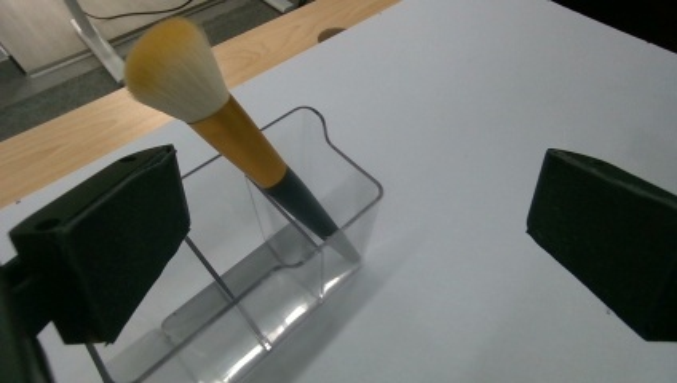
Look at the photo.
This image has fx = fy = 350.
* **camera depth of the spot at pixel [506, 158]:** 30cm
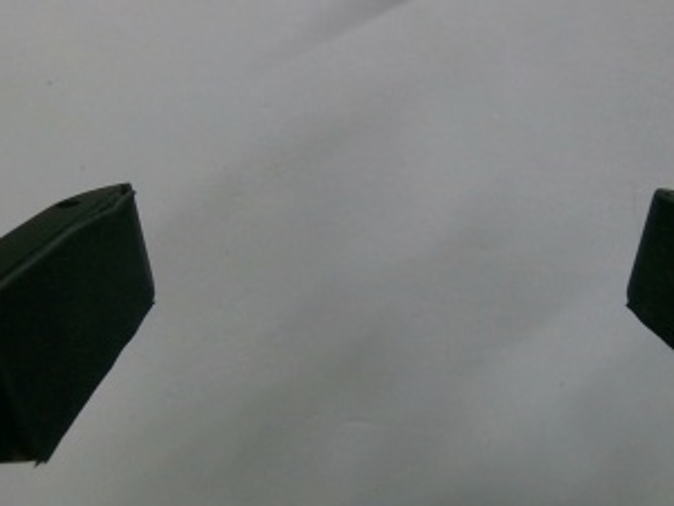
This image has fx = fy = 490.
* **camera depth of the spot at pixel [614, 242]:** 16cm
